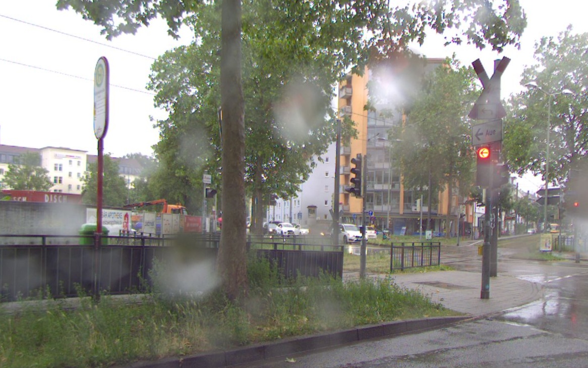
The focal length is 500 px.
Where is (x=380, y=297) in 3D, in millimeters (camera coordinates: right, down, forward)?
(1515, 1893, 8531)

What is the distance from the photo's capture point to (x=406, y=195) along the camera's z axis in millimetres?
67001

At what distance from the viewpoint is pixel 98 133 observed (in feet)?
24.3

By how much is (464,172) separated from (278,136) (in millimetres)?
20531

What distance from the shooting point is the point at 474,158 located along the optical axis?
35.4ft

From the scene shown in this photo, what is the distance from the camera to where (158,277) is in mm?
6276

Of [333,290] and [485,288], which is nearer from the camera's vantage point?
[333,290]

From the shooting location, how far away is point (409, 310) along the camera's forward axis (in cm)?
804

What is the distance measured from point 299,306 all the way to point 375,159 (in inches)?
2425

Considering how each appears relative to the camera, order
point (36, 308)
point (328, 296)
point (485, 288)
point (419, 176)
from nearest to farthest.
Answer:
point (36, 308) → point (328, 296) → point (485, 288) → point (419, 176)

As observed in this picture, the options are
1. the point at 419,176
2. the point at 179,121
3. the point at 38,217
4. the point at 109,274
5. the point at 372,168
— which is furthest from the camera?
the point at 372,168

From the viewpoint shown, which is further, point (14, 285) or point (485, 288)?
point (485, 288)

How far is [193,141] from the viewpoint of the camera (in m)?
30.6

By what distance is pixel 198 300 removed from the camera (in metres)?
6.65

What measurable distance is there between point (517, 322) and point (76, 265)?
261 inches

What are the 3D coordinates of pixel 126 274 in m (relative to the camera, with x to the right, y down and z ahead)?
(-2.58, 1.34, 7.56)

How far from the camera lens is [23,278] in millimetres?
6613

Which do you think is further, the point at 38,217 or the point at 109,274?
the point at 38,217

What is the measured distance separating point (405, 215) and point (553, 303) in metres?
33.1

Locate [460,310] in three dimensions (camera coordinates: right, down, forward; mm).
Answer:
(2877, 2105, 8439)

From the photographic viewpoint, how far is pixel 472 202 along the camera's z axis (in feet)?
35.6

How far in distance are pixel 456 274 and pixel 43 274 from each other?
11441mm

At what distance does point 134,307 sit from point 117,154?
59.9 m
